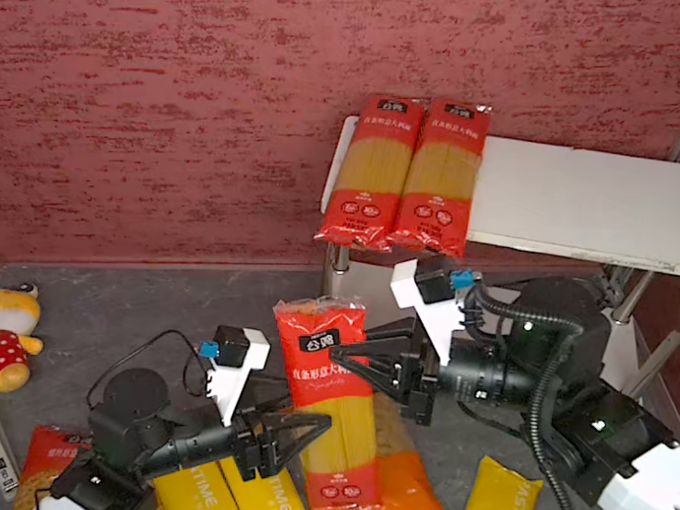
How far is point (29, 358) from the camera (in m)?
1.063
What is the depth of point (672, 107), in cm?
101.7
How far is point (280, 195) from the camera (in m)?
1.128
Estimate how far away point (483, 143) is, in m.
0.888
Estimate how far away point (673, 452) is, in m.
0.509
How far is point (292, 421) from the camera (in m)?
0.651
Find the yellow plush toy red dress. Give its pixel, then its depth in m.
(2, 342), 1.044 m
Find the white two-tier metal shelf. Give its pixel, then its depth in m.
(619, 215), 1.327 m
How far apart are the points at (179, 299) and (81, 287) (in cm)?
18.1
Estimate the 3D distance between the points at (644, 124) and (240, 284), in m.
0.699
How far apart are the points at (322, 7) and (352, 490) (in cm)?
62.4
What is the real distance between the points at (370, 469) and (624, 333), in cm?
59.0
